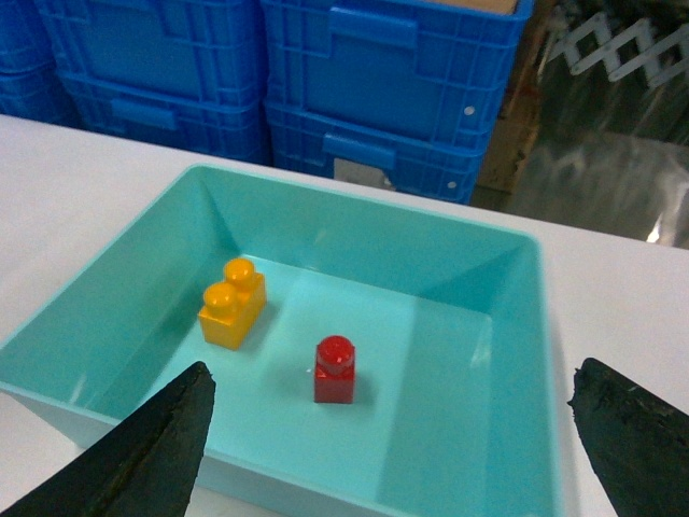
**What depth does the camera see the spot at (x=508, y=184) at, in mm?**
1014 millimetres

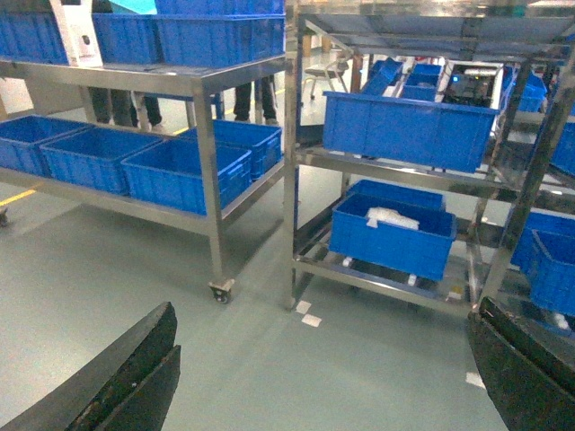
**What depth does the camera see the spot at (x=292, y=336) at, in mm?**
1380 millimetres

